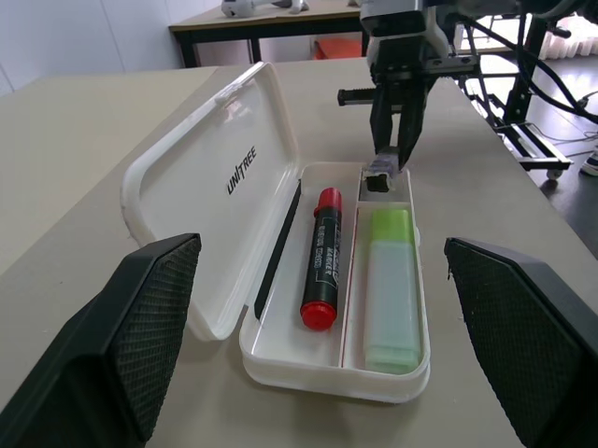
Q1. What is the distance between the camera and the thin black strip at (279, 250)?
A1. 23.5 centimetres

Q2. how far between the thin black strip at (279, 250) and the spot at (392, 188)
A2. 10.5 centimetres

Q3. Distance of the spot at (230, 16) from the lens?
A3. 135.7 centimetres

Q4. Could you estimate how far the spot at (501, 347) is from the camera?
A4. 7.5 centimetres

Q5. Where along the depth axis is the spot at (392, 188), counting from the camera?
A5. 28.0 centimetres

